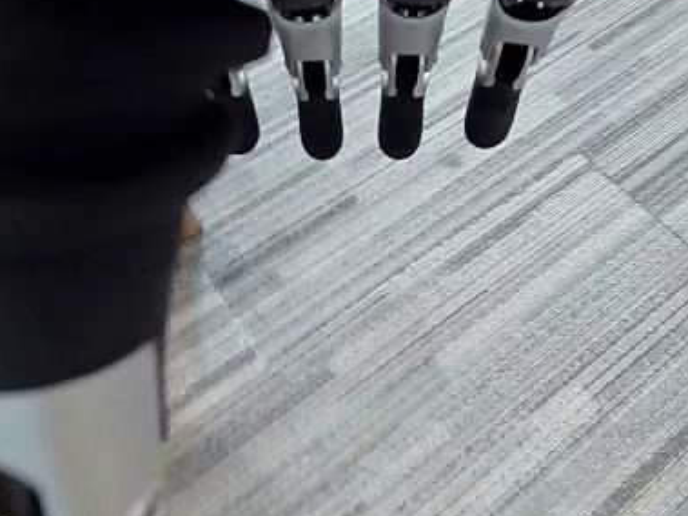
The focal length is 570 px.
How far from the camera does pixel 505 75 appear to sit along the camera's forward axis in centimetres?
13.8

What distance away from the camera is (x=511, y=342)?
0.581m

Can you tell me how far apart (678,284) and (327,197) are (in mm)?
396

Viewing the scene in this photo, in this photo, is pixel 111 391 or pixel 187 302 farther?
pixel 187 302

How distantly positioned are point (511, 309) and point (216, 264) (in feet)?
1.079

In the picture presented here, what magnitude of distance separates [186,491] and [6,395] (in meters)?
0.531

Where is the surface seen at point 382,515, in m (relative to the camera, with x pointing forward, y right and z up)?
(0.539, 0.037, -0.246)

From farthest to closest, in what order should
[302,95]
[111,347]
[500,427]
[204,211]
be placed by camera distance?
[204,211] > [500,427] > [302,95] > [111,347]

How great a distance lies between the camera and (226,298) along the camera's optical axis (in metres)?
0.635

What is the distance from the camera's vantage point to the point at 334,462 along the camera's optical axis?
560mm

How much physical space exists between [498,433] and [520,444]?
2.3cm

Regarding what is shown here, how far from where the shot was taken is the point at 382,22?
142 millimetres

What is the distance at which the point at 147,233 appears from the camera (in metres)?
0.084

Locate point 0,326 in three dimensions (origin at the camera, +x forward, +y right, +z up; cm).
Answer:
(8.1, -4.6, -0.9)

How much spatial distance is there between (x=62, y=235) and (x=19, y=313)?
1.5 cm

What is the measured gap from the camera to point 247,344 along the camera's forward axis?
61.3 cm

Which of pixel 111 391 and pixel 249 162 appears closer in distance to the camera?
pixel 111 391

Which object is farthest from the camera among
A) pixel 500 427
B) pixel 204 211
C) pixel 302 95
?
pixel 204 211

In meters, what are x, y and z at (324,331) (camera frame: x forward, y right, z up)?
(0.609, -0.021, -0.079)

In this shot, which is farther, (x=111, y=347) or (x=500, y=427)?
(x=500, y=427)

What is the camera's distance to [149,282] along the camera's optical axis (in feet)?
0.293

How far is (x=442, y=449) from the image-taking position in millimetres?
553
